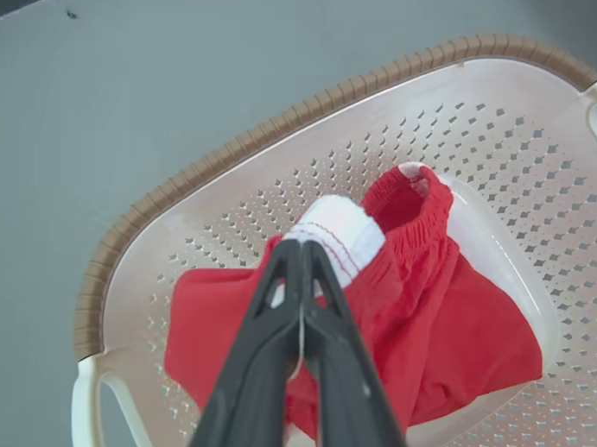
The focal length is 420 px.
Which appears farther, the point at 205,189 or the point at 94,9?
the point at 94,9

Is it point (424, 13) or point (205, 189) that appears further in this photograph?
point (424, 13)

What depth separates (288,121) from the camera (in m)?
0.22

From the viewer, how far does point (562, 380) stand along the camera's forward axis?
10.06 inches

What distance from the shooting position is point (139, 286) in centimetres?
22.8

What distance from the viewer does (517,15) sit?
1.289ft

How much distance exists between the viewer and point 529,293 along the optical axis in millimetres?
309

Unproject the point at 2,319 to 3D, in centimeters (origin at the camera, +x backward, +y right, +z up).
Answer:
(-32.5, -23.6, -7.7)

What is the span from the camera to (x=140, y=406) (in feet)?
0.68

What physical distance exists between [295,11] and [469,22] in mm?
162

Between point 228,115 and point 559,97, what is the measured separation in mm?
246

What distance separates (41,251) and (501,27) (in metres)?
0.45

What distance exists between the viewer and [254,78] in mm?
373

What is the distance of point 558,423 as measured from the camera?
9.01 inches

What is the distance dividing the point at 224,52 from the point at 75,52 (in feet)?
0.44

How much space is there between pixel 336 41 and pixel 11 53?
29.5 cm

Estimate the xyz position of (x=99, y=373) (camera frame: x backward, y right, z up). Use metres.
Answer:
(-0.187, -0.091, -0.069)

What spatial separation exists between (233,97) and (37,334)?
25.3 cm

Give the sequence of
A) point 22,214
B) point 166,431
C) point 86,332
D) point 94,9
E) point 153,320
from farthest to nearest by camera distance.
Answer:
point 94,9
point 22,214
point 153,320
point 166,431
point 86,332

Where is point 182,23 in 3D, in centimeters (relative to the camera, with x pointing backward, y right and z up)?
(-38.3, -10.5, 18.2)

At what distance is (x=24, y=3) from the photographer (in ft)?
1.29

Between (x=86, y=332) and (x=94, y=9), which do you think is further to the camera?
(x=94, y=9)

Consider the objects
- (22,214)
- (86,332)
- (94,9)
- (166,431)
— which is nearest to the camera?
(86,332)
